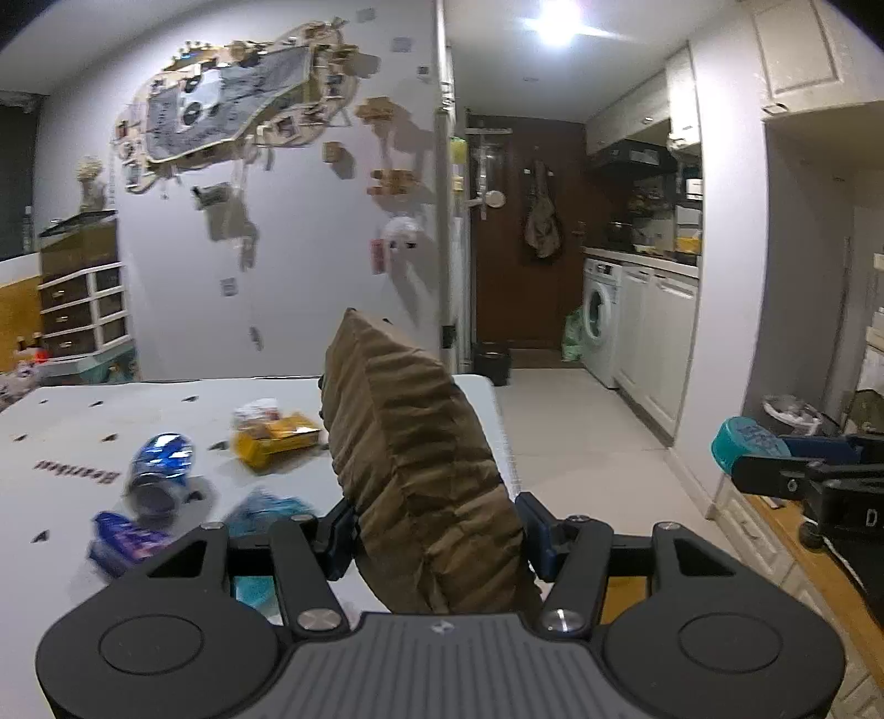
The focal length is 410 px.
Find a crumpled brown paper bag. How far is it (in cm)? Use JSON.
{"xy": [419, 470], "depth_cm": 10.6}
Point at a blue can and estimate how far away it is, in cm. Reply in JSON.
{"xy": [157, 470], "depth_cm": 33.0}
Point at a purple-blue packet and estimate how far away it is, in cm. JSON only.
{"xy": [125, 540], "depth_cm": 25.1}
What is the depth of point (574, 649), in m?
0.052
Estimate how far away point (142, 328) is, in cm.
120.7
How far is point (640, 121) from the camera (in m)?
1.780
